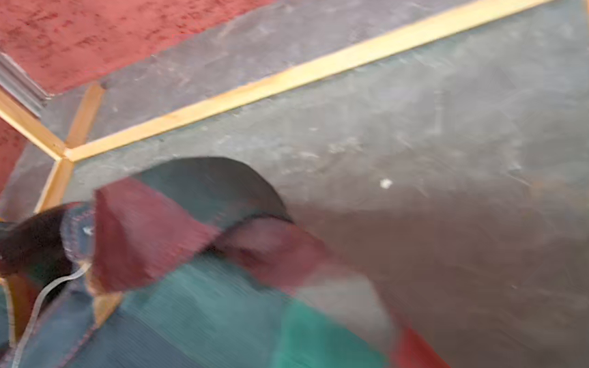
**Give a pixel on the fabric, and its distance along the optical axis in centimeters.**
(177,359), 18.1cm

